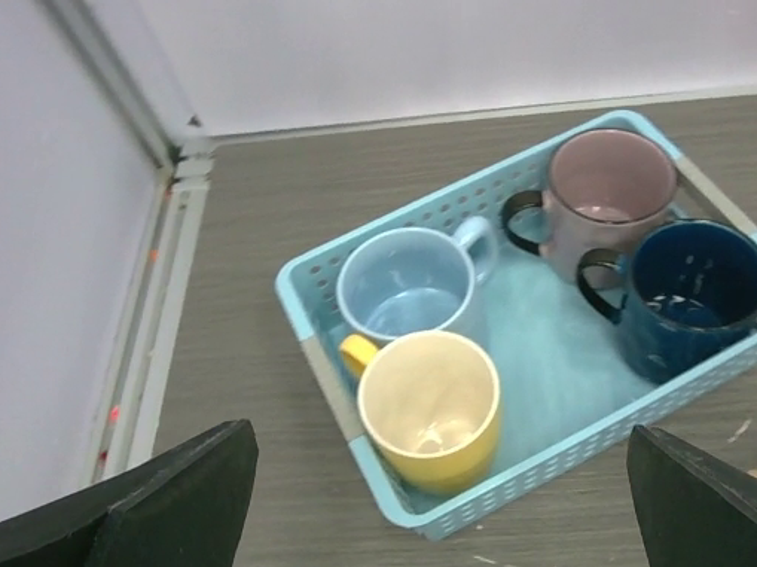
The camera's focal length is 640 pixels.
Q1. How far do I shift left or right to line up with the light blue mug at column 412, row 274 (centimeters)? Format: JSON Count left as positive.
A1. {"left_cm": 2.3}

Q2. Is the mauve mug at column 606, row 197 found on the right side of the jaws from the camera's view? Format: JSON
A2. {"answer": true}

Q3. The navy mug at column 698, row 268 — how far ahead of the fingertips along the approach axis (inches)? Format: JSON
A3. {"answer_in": 9.8}

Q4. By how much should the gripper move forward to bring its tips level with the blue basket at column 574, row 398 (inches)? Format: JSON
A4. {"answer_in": 7.6}

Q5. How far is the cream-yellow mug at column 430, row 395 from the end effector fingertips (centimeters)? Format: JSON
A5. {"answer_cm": 22.9}

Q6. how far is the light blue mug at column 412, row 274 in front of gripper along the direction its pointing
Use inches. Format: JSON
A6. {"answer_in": 10.3}

